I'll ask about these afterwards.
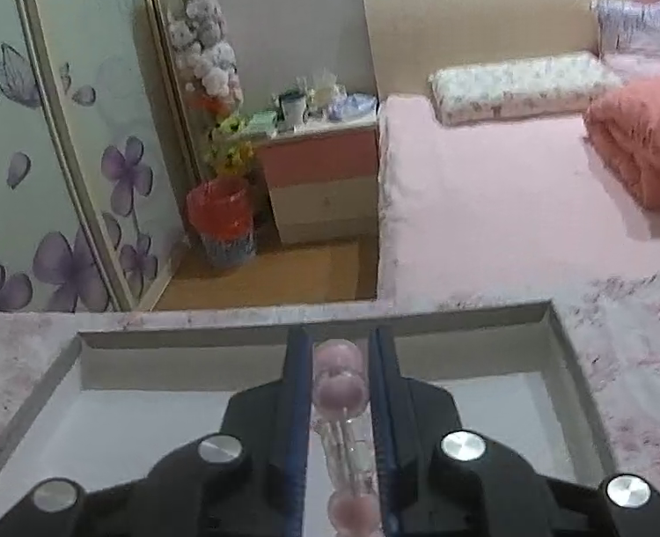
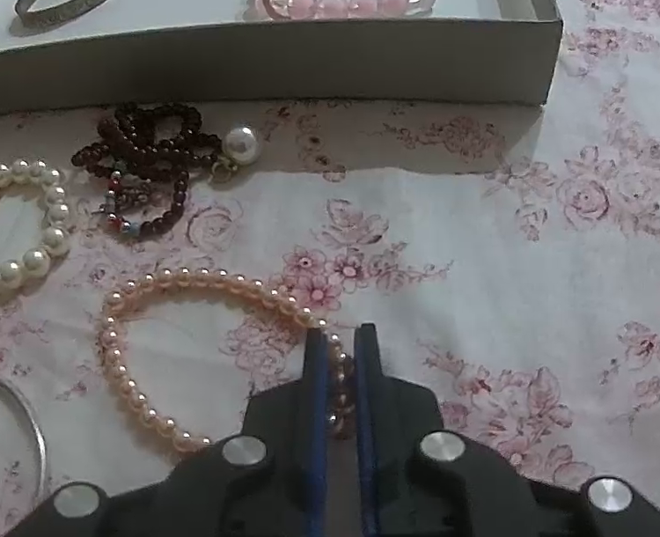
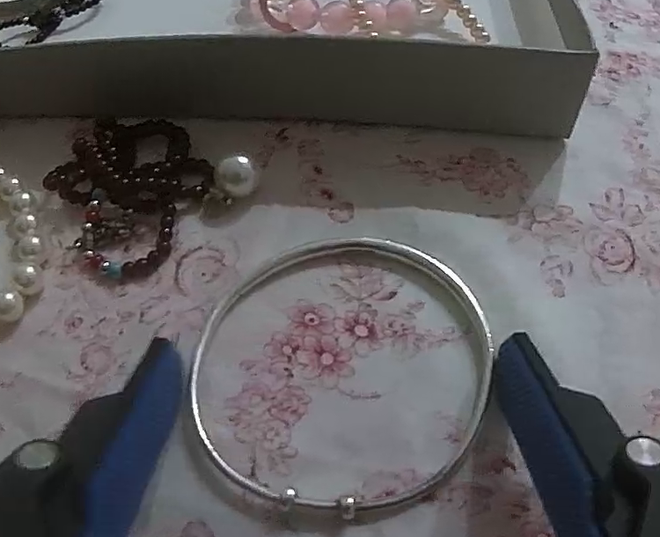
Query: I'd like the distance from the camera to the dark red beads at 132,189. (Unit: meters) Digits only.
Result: 0.15
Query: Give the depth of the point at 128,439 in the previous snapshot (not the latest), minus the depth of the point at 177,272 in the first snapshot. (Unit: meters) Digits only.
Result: -2.01
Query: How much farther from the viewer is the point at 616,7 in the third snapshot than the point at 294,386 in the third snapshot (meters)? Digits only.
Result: 0.09
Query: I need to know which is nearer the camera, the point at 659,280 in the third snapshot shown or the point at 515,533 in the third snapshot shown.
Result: point at 515,533 in the third snapshot shown
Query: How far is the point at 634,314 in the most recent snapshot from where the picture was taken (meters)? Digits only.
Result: 0.13
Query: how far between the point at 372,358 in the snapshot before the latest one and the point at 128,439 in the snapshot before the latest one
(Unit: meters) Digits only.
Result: 0.06
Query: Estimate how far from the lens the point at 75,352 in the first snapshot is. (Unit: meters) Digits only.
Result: 0.36
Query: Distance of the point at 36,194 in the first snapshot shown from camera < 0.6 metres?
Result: no
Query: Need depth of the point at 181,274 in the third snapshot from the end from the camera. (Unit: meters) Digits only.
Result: 2.12
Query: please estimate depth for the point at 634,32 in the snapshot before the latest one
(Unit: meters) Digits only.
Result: 0.20
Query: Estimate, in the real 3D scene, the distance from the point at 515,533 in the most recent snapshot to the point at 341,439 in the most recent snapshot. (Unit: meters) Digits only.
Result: 0.04
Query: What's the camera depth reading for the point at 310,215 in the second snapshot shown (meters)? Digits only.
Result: 0.16
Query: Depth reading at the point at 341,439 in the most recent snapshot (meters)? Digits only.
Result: 0.12
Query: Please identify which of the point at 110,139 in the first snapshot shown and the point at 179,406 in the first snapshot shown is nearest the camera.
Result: point at 179,406 in the first snapshot shown
